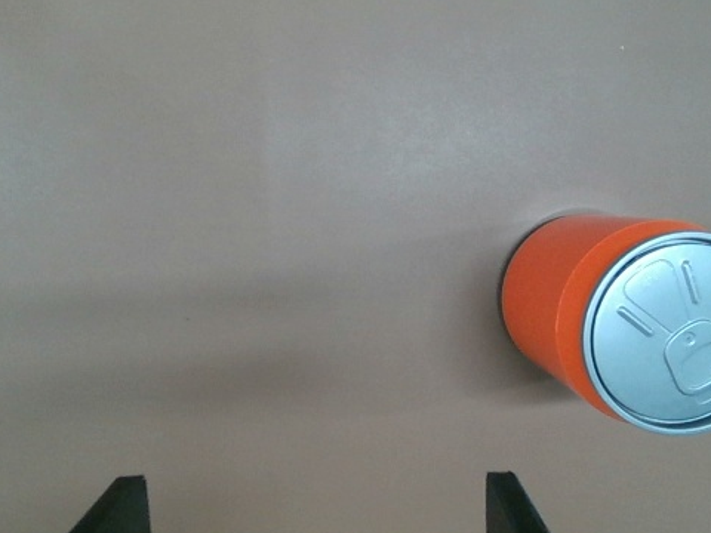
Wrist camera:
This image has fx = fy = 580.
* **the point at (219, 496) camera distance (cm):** 67.0
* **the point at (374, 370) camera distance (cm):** 65.8
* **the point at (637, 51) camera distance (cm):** 62.3
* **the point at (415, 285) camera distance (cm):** 64.7
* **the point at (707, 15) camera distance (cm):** 62.0
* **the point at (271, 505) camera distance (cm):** 67.3
